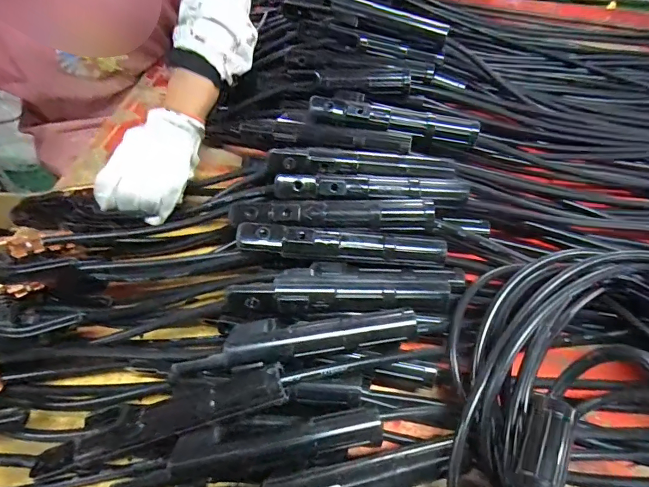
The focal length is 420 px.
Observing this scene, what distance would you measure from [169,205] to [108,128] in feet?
0.809

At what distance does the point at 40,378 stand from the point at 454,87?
22.52 inches

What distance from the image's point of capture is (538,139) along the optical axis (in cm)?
59.5

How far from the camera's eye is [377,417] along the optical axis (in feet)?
1.031

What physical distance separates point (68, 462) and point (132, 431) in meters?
0.049

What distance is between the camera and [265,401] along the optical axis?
11.99 inches

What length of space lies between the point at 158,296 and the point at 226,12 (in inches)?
13.48

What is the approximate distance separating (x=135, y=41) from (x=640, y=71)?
33.99 inches

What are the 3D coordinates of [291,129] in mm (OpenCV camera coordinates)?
(-37, -129, 477)

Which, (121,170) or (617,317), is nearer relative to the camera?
(617,317)

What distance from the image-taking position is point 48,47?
0.651m

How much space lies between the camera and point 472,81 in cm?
57.0

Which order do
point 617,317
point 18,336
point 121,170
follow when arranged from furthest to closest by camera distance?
1. point 121,170
2. point 617,317
3. point 18,336

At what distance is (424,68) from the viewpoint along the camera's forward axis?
529 mm

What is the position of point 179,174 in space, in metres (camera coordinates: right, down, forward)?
(-0.160, -0.077, 0.471)

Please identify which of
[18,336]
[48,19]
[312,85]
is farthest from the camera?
[48,19]

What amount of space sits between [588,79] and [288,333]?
679mm

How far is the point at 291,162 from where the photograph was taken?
429 millimetres

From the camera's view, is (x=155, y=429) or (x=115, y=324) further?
(x=115, y=324)

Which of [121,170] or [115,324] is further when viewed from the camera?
[121,170]

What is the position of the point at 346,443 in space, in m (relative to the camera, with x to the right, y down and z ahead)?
(0.017, 0.149, 0.310)

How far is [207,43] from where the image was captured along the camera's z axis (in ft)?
1.631

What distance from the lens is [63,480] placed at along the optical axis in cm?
31.3
